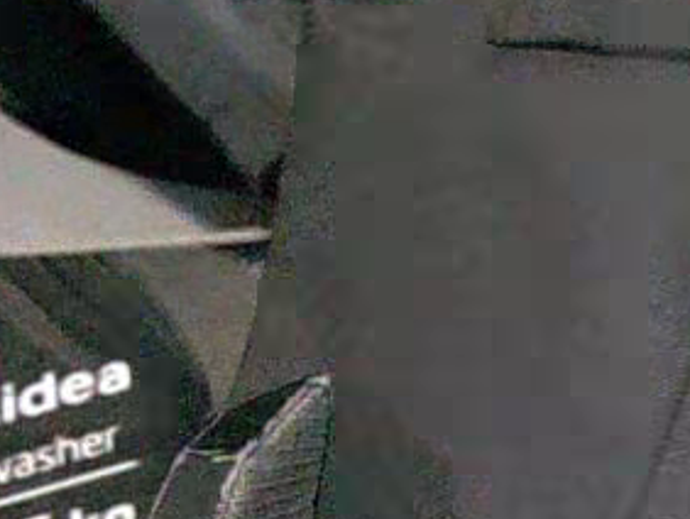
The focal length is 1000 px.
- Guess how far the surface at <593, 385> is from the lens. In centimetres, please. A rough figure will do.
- around 11 centimetres
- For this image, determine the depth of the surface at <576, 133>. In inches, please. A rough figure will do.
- around 5 inches
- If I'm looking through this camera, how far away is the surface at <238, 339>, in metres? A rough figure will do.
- around 0.15 metres
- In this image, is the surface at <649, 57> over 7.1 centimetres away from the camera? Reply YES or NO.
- YES
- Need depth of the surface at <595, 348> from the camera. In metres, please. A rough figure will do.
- around 0.12 metres
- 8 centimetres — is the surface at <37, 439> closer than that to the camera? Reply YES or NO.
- NO
